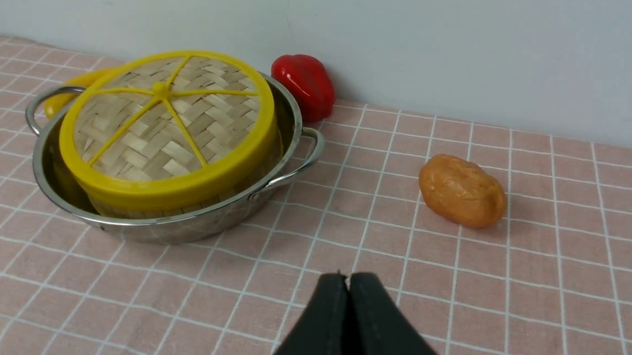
Prompt: Estimate the camera's range to point (x=60, y=181).
Response: Roughly 0.518 metres.

Prompt: Range to point (x=602, y=77)?
Response: 0.565 metres.

Prompt: Say the depth of point (x=556, y=309).
Response: It's 0.442 metres away.

Prompt: depth of point (x=465, y=257)
Response: The depth is 0.490 metres.

Prompt: Estimate the distance that separates point (x=186, y=307) and point (x=556, y=309).
Response: Best guess: 0.336 metres.

